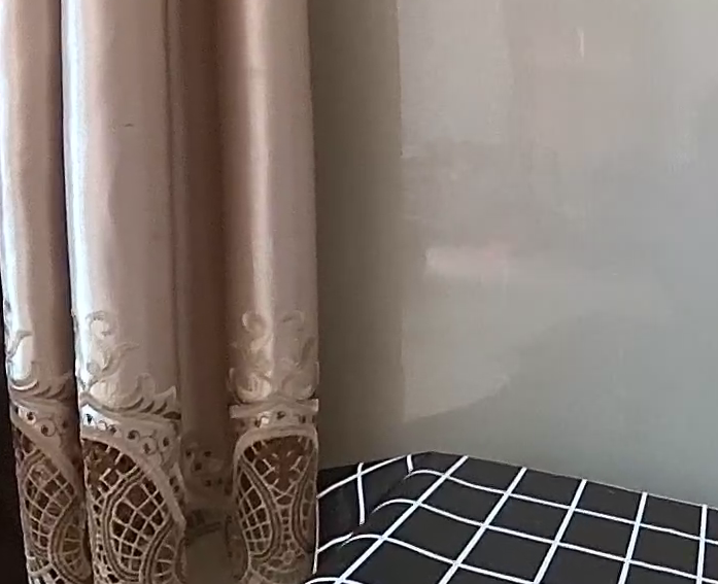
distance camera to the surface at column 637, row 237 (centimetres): 47.9
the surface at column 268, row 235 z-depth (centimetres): 49.4
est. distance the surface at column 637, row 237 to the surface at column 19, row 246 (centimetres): 39.0
